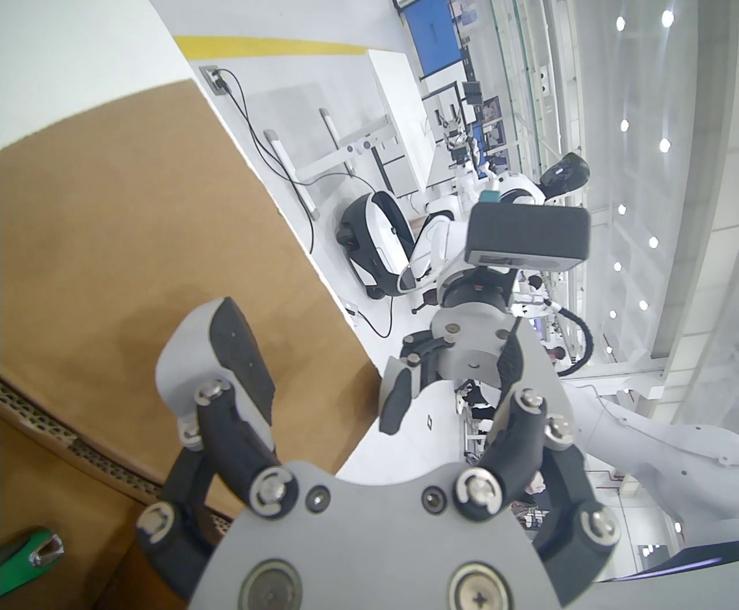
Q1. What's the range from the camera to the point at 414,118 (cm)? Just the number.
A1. 143.2

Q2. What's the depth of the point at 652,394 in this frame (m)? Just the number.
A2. 4.816

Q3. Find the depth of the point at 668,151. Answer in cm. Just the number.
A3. 387.0

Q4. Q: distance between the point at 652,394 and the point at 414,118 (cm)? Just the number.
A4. 659.8

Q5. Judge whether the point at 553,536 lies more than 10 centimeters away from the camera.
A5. no

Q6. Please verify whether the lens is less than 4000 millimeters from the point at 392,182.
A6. yes

